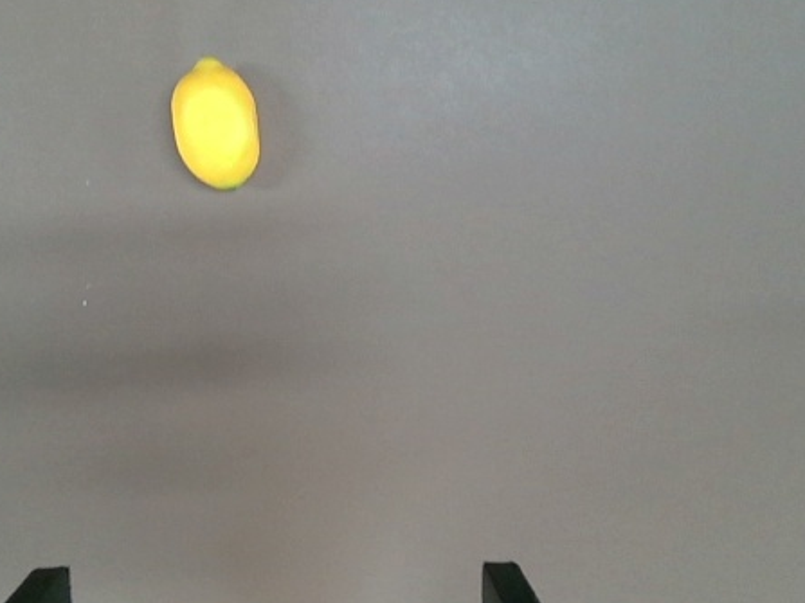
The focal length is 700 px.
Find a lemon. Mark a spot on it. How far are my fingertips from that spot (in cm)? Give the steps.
Where the fingertips would meet: pixel (277, 576), depth ≈ 16.4 cm
Lemon: pixel (213, 103), depth ≈ 48.2 cm
Forward = object depth − fingertip depth = 48.2 − 16.4 = 31.8 cm
Right of the fingertips ≈ -6.5 cm
Down from the fingertips ≈ -21.2 cm
Straight-line distance = √(forward² + right² + down²) = √(31.8² + (-6.5)² + (-21.2)²) = 38.8 cm
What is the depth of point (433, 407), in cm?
59.7
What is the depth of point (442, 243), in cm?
55.7
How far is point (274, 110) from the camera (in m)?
0.530
